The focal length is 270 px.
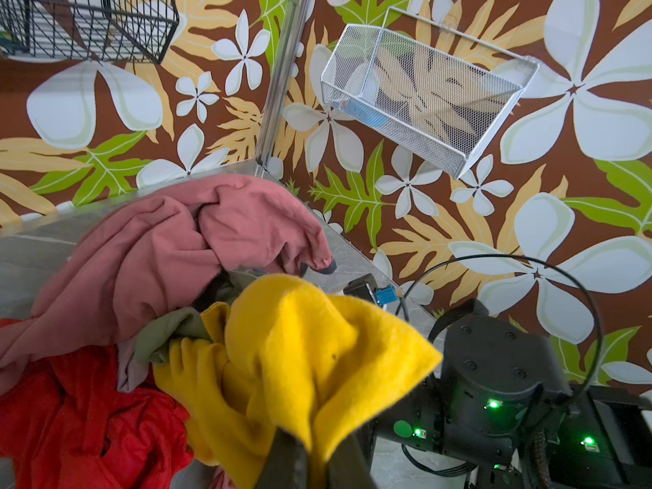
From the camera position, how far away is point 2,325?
0.933ft

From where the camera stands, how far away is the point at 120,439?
0.240 meters

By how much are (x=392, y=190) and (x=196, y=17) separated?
467mm

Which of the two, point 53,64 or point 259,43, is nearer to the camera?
point 53,64

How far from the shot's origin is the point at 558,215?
460 millimetres

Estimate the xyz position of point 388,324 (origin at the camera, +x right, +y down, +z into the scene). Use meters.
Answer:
(0.019, 0.023, 0.086)

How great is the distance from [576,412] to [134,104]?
651mm

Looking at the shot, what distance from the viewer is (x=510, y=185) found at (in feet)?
1.582

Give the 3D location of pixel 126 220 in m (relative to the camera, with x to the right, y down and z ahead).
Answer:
(-0.187, -0.021, 0.246)

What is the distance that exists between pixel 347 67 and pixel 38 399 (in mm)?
592

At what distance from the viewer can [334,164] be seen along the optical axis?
0.677 m

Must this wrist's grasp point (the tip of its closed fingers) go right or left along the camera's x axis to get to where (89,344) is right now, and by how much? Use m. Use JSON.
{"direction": "left", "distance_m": 0.217}

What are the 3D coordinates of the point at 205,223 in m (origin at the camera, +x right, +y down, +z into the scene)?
(-0.117, -0.019, 0.257)

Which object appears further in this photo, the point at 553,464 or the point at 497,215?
the point at 497,215

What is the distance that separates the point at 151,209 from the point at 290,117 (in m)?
0.535

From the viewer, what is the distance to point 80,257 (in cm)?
24.0

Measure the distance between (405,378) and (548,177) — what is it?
1.678 feet

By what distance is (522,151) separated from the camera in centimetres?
45.5

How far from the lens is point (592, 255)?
1.497 feet

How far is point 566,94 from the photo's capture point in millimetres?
402

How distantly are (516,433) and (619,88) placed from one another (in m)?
0.431

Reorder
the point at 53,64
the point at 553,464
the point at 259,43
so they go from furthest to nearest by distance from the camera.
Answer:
the point at 259,43
the point at 53,64
the point at 553,464

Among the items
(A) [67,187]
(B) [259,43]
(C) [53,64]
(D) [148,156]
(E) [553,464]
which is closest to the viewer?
(E) [553,464]

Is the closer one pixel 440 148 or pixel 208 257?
pixel 208 257

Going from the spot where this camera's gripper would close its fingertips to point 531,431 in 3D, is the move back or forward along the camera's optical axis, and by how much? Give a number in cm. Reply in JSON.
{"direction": "forward", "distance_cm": 9.9}

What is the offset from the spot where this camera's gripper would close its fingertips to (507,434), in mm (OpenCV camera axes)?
(135, 77, 109)

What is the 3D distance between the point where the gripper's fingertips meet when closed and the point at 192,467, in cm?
31.1
